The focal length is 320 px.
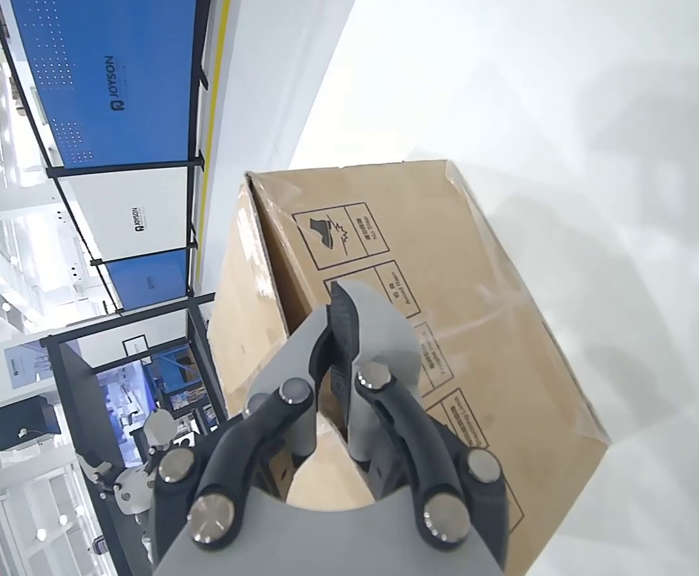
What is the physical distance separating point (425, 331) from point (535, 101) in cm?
16.3

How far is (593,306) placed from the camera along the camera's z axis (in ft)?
0.651

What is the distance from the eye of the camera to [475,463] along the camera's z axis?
6.8 cm

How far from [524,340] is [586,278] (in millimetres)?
57

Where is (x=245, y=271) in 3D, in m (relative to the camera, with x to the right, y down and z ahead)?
(-0.060, -0.009, 0.182)

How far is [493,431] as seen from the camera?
0.160m

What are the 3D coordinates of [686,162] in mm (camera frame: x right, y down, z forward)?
(168, -62, 143)

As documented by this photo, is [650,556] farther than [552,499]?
Yes

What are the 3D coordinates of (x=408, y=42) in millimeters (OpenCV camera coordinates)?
(48, -199, 247)

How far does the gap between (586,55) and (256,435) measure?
0.788 ft

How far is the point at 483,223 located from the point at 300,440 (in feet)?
0.679

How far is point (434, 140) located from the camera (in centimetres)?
25.5

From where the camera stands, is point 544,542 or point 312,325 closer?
point 312,325

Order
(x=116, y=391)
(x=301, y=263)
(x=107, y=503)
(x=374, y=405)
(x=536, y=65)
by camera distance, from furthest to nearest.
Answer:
(x=116, y=391) > (x=107, y=503) > (x=536, y=65) > (x=301, y=263) > (x=374, y=405)

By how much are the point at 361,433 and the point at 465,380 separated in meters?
0.098

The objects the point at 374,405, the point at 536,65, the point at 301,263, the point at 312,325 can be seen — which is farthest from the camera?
the point at 536,65

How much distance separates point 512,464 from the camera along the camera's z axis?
157 mm

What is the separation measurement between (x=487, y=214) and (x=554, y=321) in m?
0.091

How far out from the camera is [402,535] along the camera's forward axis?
0.056m

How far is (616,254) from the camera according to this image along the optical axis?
18.0 centimetres

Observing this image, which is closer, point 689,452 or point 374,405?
point 374,405

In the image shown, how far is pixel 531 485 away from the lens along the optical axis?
0.158 m

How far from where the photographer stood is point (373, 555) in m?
0.053
